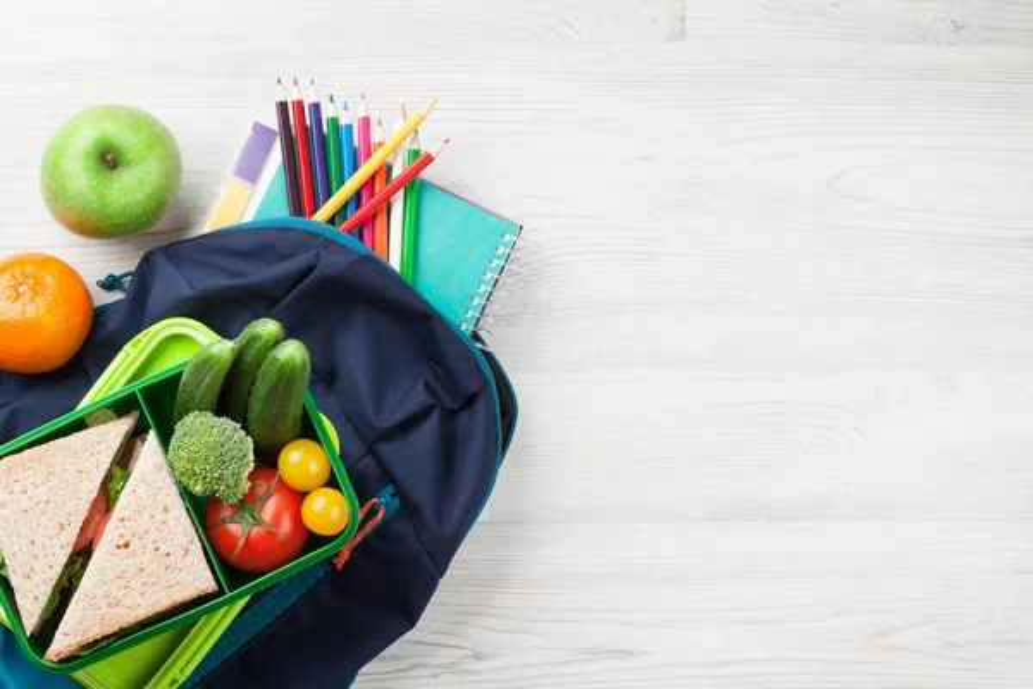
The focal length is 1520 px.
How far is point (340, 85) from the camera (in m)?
0.869
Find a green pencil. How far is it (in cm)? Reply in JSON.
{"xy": [410, 216], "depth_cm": 83.2}
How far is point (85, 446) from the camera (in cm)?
70.3
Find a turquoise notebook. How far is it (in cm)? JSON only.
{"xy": [441, 242], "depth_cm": 84.0}
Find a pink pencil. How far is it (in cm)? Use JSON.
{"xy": [362, 159], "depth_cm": 83.5}
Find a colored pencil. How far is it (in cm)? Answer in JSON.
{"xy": [396, 200], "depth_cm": 83.4}
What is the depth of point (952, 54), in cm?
89.9
